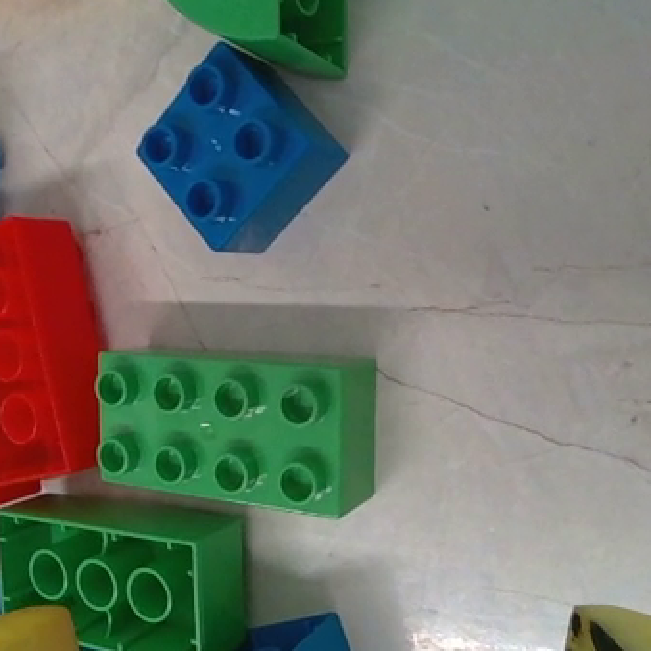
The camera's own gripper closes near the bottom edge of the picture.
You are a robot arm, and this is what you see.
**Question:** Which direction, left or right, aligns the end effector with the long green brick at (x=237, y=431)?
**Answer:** left

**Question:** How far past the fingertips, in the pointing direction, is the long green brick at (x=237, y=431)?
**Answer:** 0.072 m

